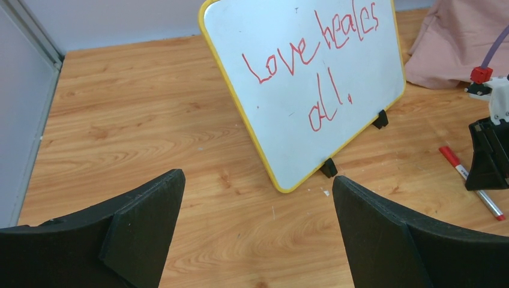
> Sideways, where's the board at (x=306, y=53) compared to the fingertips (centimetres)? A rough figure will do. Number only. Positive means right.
6
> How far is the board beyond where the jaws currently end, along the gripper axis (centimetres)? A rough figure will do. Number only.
25
